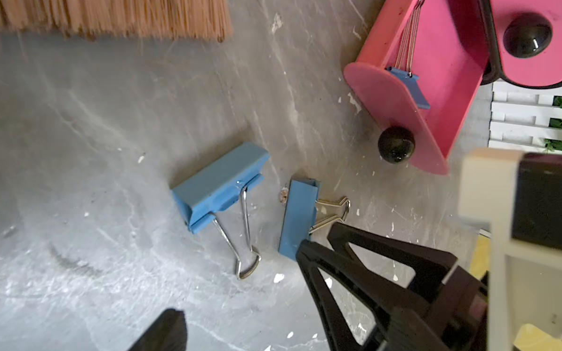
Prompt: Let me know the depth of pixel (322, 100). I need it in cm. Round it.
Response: I'd estimate 23 cm.

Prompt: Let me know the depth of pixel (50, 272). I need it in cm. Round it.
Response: I'd estimate 13 cm.

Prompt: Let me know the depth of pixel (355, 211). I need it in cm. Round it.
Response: I'd estimate 29 cm.

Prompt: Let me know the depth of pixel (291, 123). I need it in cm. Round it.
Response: I'd estimate 21 cm.

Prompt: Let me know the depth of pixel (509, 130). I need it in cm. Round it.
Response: I'd estimate 56 cm.

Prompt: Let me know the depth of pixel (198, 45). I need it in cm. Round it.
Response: I'd estimate 15 cm.

